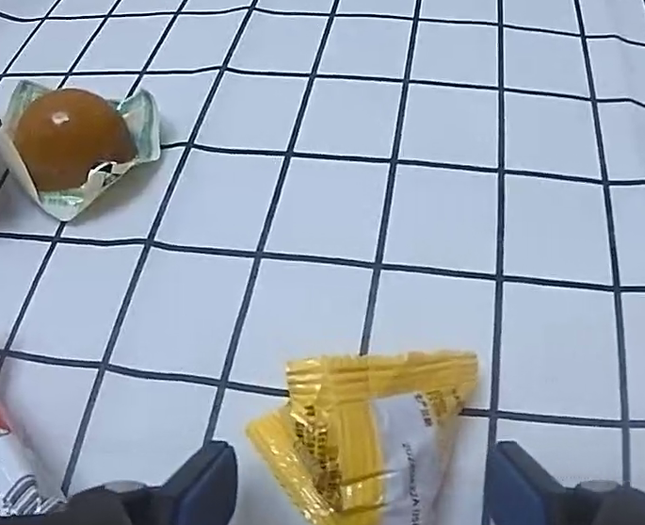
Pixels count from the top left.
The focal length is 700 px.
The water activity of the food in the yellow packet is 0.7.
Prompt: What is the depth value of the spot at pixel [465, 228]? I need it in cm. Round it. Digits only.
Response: 23

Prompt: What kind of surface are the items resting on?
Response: They are resting on a pale cloth with a grid of dark lines.

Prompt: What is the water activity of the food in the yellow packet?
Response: 0.7

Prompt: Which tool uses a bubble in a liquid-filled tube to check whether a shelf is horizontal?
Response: A spirit level

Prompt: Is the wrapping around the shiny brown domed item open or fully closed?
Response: The wrapping is open, leaving the top of the brown item exposed.

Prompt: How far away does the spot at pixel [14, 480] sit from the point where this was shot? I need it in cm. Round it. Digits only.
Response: 15

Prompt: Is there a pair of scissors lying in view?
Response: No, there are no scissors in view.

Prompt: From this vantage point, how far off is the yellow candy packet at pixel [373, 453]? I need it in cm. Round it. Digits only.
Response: 15

